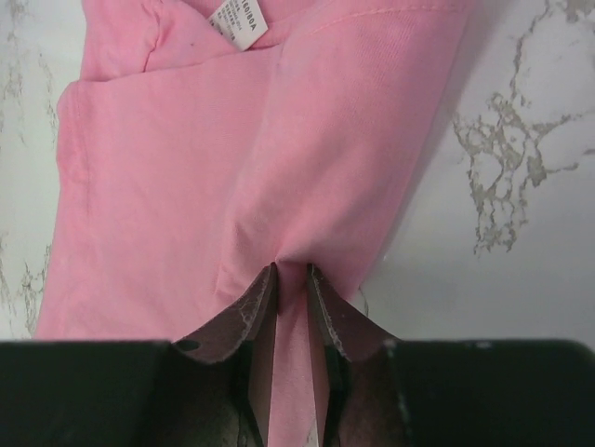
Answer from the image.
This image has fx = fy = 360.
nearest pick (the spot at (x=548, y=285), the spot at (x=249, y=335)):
the spot at (x=249, y=335)
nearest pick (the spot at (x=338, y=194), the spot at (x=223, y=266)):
the spot at (x=338, y=194)
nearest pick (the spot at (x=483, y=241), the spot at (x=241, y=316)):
the spot at (x=241, y=316)
